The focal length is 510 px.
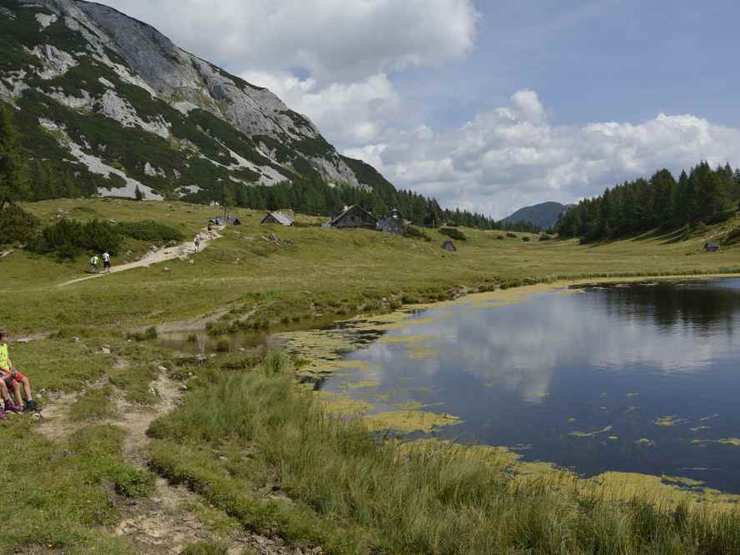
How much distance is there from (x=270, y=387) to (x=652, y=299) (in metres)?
42.0

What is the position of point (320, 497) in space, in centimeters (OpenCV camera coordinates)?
(-106, 466, 1089)

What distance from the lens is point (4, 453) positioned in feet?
38.7

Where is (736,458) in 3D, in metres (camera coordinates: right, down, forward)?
(9.69, 4.78, 13.74)

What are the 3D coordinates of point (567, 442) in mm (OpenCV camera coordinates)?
(5724, 4789, 15016)

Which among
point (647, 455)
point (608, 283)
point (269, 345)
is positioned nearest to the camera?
point (647, 455)

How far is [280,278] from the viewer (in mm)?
55666

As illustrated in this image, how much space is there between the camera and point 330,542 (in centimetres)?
917

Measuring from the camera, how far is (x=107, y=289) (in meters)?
41.2

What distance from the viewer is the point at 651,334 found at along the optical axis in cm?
3179

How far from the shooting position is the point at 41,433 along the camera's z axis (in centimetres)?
1359

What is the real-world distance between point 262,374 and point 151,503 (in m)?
10.1

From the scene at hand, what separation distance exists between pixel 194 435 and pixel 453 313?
30.8m

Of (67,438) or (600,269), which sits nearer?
(67,438)

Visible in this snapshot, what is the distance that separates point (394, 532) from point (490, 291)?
51621mm

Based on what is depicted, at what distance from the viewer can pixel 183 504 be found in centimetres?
1052

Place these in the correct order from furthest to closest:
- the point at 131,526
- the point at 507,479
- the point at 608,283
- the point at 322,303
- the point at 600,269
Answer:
the point at 600,269, the point at 608,283, the point at 322,303, the point at 507,479, the point at 131,526

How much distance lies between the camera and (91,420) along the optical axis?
15125 millimetres

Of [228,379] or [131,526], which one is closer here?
[131,526]

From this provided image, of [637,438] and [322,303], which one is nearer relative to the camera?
[637,438]

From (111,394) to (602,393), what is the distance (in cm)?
1796

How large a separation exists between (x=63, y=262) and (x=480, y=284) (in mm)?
46135

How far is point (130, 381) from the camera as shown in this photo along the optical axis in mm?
19093
